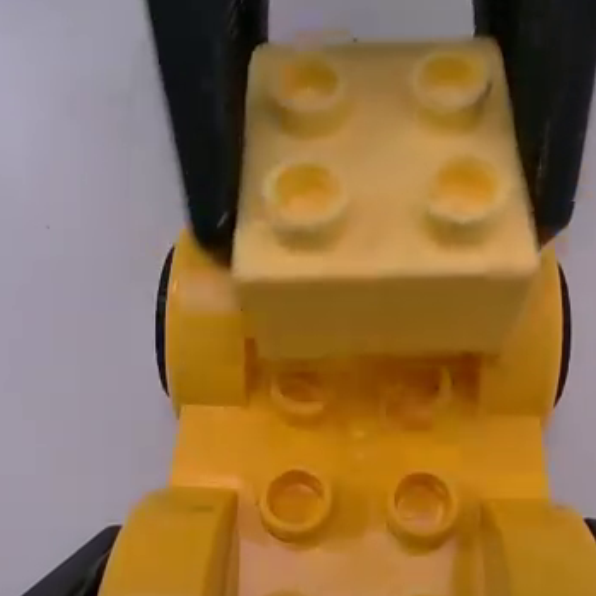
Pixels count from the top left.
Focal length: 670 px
Tearing strips off a print of this image starting at its bottom, which of the black wheel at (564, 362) or the yellow block at (386, 238) is torn away first?
Answer:
the black wheel
If you average the pixel positions of the yellow block at (386, 238) and the black wheel, is the result to the right or left of the black wheel?
Answer:
left
If a gripper meant to grasp the rightmost of the yellow block at (386, 238) or the black wheel in the image slipped onto the other one, which did it end up grasping?
Answer:
the yellow block
If the photo were rotated 90 degrees clockwise, which would be further left: the black wheel or the yellow block at (386, 238)?
Answer:
the black wheel
